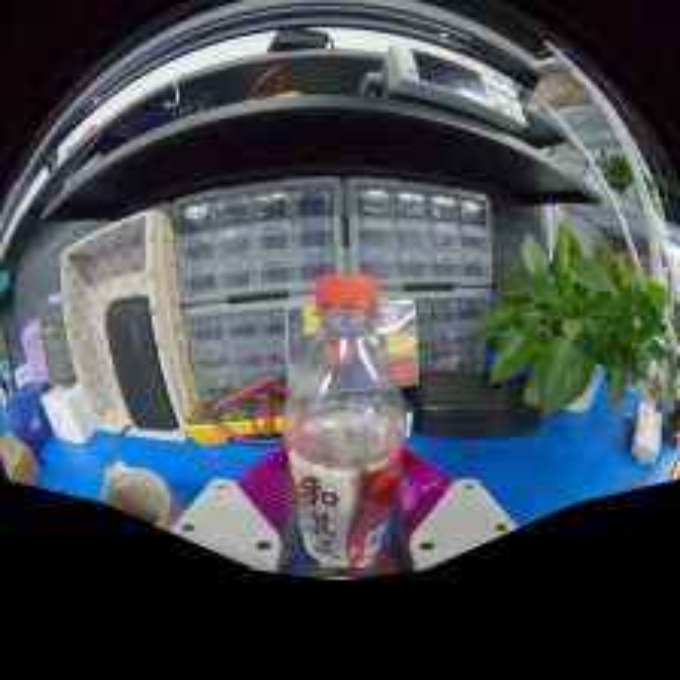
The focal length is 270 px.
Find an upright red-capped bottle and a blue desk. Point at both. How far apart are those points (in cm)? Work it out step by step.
Upright red-capped bottle: at (344, 426), depth: about 9.3 cm
Blue desk: at (532, 462), depth: about 25.3 cm
Difference across the image: about 28.9 cm
Depth difference = 25.3 - 9.3 = 16.0 cm
Total distance = sqrt(difference across the image^2 + depth difference^2) = sqrt(28.9^2 + 16.0^2) = 33.0 cm
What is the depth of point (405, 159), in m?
0.412
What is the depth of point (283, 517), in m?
0.075
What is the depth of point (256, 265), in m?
0.381
